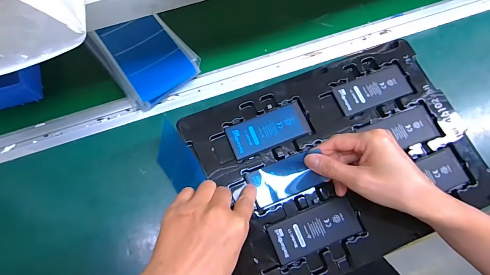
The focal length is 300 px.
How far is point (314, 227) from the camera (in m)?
0.331
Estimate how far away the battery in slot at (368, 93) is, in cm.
39.1
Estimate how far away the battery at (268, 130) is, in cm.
37.0
